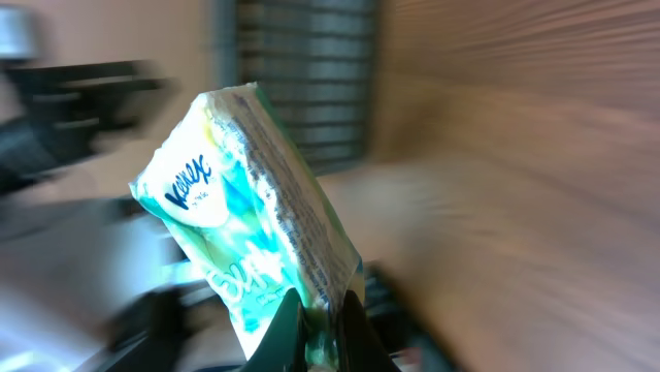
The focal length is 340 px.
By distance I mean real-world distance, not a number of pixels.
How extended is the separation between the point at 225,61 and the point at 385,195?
350 millimetres

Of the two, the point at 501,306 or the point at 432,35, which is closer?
the point at 501,306

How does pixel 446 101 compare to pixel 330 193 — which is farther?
pixel 330 193

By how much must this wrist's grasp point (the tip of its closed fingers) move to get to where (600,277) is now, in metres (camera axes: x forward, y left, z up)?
(0.204, -0.247, -0.049)

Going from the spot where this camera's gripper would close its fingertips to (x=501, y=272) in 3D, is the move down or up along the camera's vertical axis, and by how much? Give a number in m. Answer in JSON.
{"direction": "down", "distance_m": 0.069}

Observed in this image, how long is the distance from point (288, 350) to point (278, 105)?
505 millimetres

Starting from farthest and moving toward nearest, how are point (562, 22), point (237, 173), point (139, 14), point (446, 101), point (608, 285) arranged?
point (139, 14)
point (446, 101)
point (562, 22)
point (608, 285)
point (237, 173)

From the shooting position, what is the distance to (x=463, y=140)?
0.436 m

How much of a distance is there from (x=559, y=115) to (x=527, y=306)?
20.7 centimetres

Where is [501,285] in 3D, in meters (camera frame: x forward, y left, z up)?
(0.398, -0.209, -0.121)

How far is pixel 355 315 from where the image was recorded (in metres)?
0.075

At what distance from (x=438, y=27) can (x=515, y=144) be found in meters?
0.206

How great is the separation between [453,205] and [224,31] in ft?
1.288

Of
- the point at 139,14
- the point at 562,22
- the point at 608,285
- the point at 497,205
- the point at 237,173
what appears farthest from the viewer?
the point at 139,14

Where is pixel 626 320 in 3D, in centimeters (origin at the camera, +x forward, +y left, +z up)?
(28.4, -25.6, -11.6)

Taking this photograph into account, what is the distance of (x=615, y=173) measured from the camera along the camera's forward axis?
284 mm

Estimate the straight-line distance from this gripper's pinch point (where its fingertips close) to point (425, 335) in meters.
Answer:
0.493

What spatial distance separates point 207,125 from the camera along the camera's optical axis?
0.080 m

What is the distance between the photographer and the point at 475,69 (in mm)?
410

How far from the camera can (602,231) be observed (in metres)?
0.295

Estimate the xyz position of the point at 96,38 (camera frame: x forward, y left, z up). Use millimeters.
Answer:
(717, 499, 315)

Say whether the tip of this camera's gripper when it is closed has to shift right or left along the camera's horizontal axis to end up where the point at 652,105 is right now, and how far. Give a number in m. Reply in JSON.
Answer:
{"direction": "right", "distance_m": 0.254}

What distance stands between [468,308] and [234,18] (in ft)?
1.652

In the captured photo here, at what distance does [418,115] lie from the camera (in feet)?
1.694

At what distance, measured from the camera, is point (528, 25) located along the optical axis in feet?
1.129

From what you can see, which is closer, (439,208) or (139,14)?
(439,208)

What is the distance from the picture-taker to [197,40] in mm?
799
